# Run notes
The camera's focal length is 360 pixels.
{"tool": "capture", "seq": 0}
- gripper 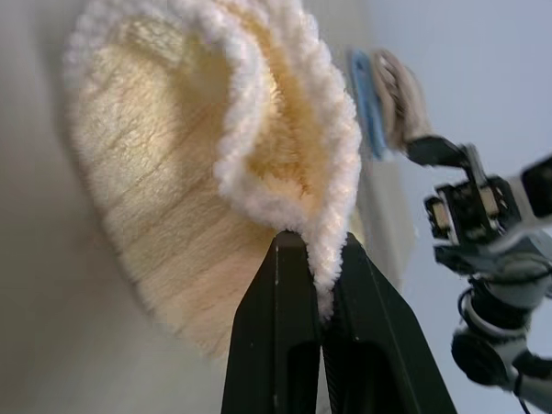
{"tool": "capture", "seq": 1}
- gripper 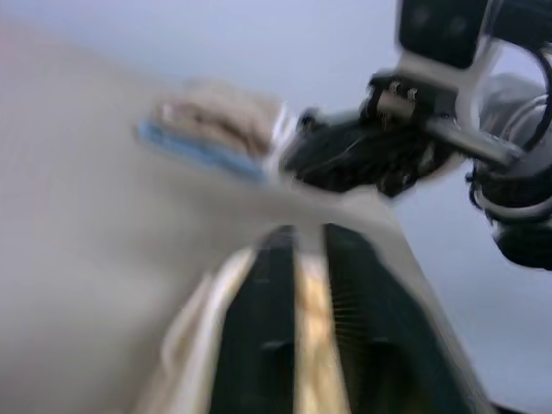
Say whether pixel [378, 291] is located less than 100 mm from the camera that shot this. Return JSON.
{"value": true}
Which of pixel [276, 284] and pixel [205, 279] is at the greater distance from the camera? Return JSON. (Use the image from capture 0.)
{"value": "pixel [205, 279]"}
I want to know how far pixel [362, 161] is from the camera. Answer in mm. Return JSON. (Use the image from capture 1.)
{"value_mm": 185}
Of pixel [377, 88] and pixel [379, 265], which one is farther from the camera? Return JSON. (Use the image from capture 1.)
{"value": "pixel [377, 88]"}
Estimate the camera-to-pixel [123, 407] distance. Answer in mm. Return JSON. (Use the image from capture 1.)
{"value_mm": 169}
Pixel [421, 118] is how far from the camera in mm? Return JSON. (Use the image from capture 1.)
{"value_mm": 186}
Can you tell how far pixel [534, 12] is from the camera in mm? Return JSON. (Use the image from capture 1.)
{"value_mm": 164}
